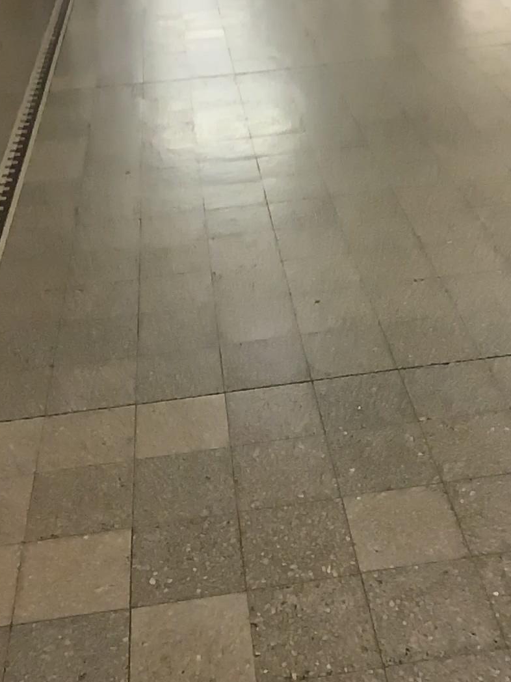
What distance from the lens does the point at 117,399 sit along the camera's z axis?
7.84 feet

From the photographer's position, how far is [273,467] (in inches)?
84.3

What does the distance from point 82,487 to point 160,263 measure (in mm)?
953

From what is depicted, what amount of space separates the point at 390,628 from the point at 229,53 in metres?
3.33

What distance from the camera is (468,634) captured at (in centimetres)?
173

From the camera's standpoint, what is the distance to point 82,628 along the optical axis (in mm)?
1811

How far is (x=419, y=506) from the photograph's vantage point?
199 centimetres

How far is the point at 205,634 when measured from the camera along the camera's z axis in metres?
1.78

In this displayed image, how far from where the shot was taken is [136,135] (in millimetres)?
3800

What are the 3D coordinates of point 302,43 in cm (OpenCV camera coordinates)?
(21, -135, 461)

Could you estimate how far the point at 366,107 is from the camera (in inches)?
152

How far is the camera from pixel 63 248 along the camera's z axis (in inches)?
121

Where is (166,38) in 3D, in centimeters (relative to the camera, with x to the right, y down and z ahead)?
(-43, -143, 482)

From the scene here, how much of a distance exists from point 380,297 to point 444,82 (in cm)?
170

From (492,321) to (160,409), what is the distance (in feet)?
2.71

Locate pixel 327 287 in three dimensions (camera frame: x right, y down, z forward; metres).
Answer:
(0.19, -0.14, 2.74)
